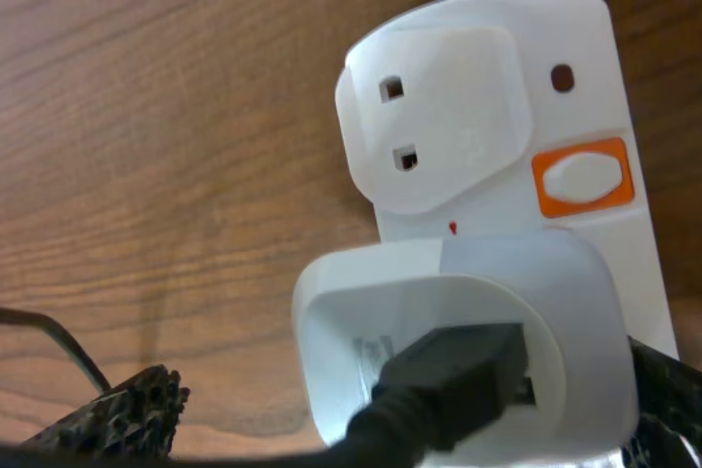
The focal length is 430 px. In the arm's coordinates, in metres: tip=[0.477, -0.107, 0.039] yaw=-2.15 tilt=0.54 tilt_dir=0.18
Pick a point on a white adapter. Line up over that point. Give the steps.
White adapter: pixel (349, 308)
Where the gripper would land: (371, 390)
Offset right in the image: about -0.001 m
Offset up in the image: about 0.020 m
Image right, in the arm's axes = (cos(yaw), sin(yaw)) = (cos(-2.15), sin(-2.15)) = (-0.547, -0.837)
Image up, in the arm's axes = (-sin(yaw), cos(yaw)) = (0.837, -0.547)
Move = offset right * image right + offset up * image up = -0.001 * (-0.547, -0.837) + 0.020 * (0.837, -0.547) = (0.017, -0.010) m
Goal = tip + move = (0.477, -0.107) + (0.017, -0.010) = (0.494, -0.117) m
Distance to move = sqrt(0.017^2 + (-0.010)^2) = 0.01972 m
Lined up to begin with (within 0.02 m)? 0.01972 < 0.02, so yes
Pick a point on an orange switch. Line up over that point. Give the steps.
Orange switch: pixel (584, 177)
Where the gripper would land: (371, 390)
Offset right in the image: about 0.044 m
Offset up in the image: about 0.048 m
Image right, in the arm's axes = (cos(yaw), sin(yaw)) = (cos(-2.15), sin(-2.15)) = (-0.547, -0.837)
Image up, in the arm's axes = (-sin(yaw), cos(yaw)) = (0.837, -0.547)
Move = offset right * image right + offset up * image up = 0.044 * (-0.547, -0.837) + 0.048 * (0.837, -0.547) = (0.016, -0.063) m
Goal = tip + move = (0.477, -0.107) + (0.016, -0.063) = (0.493, -0.170) m
Distance to move = sqrt(0.016^2 + (-0.063)^2) = 0.065 m
Lined up to begin with (within 0.02 m)? 0.065 >= 0.02, so no
